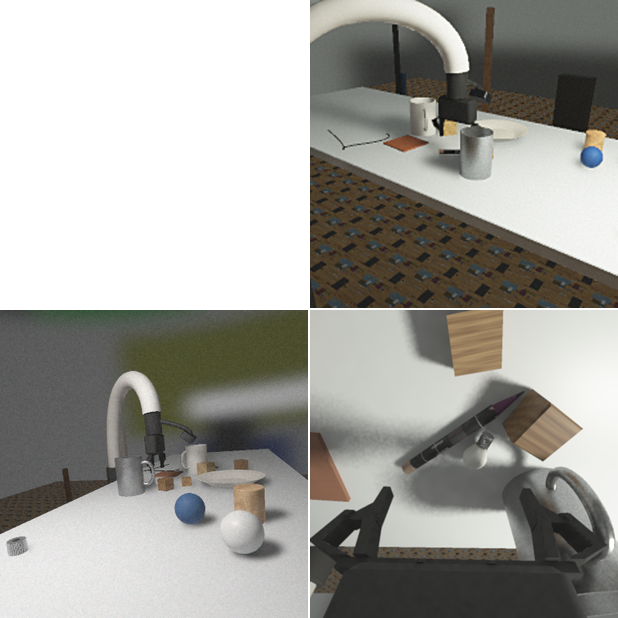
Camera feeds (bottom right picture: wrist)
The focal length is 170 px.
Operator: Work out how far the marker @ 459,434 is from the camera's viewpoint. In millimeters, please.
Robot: Approx. 143 mm.
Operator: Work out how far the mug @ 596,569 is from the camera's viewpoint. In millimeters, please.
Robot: Approx. 111 mm.
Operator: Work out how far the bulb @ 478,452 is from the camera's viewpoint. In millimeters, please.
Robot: Approx. 147 mm.
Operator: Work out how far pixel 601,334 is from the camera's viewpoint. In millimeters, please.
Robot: Approx. 115 mm.
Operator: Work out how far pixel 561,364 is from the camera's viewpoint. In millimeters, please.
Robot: Approx. 124 mm.
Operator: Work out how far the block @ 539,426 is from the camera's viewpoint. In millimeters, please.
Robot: Approx. 116 mm.
